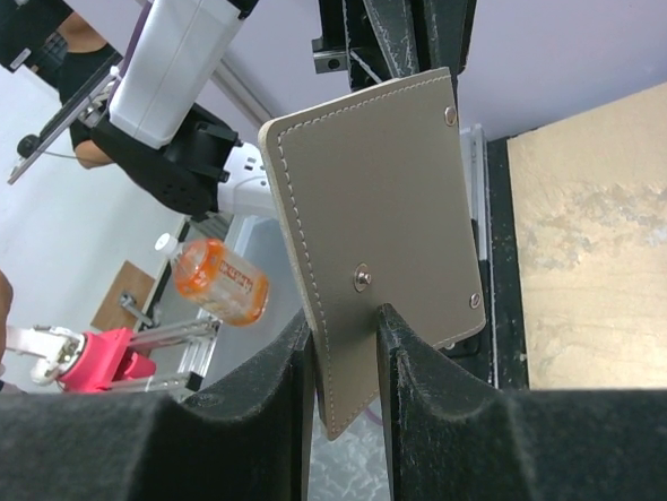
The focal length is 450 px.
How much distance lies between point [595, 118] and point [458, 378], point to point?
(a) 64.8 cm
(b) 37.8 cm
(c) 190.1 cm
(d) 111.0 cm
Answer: a
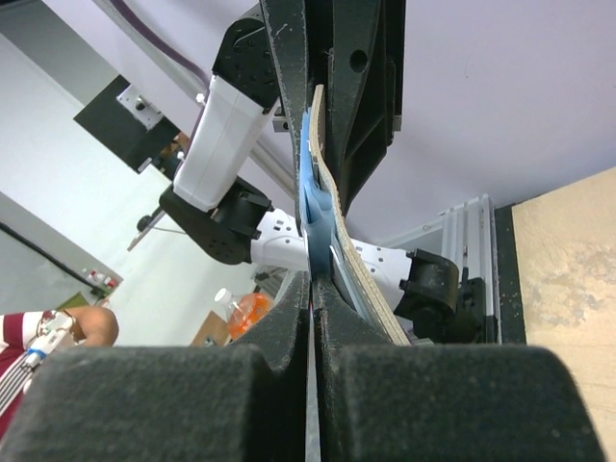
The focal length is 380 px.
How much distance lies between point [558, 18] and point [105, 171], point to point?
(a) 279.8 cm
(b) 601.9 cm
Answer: a
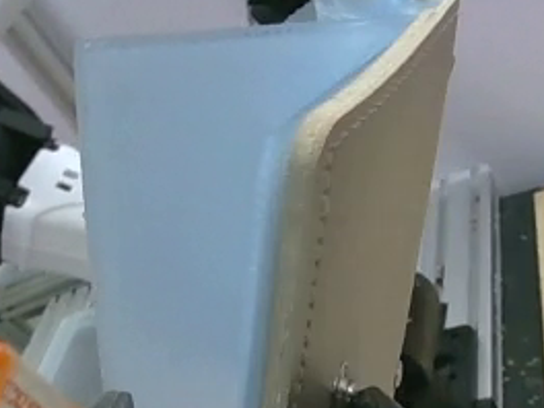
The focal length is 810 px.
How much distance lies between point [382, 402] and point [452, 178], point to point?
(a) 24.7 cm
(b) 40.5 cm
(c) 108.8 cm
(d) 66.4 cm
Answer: d
